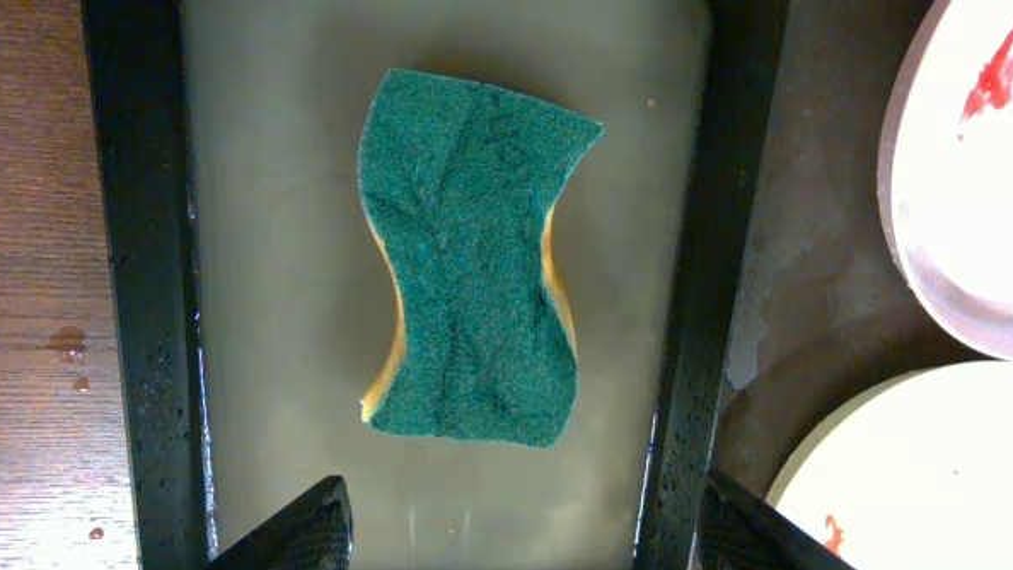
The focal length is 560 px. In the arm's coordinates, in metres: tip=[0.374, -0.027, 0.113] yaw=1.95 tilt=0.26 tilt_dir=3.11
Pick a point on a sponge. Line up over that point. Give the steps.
Sponge: at (471, 147)
Spot straight below the gripper: (497, 352)
Offset right in the image: about -0.008 m
Offset up in the image: about 0.064 m
Image right, in the arm's axes = (cos(yaw), sin(yaw)) = (cos(1.95), sin(1.95)) = (-0.370, 0.929)
Image up, in the arm's axes = (-sin(yaw), cos(yaw)) = (-0.929, -0.370)
Move = offset right * image right + offset up * image up = -0.008 * (-0.370, 0.929) + 0.064 * (-0.929, -0.370) = (-0.056, -0.031) m
Goal = tip + move = (0.374, -0.027) + (-0.056, -0.031) = (0.318, -0.058) m
Distance to move = sqrt((-0.056)^2 + (-0.031)^2) = 0.064 m
Lined up before moving (within 0.02 m)? 0.064 >= 0.02, so no
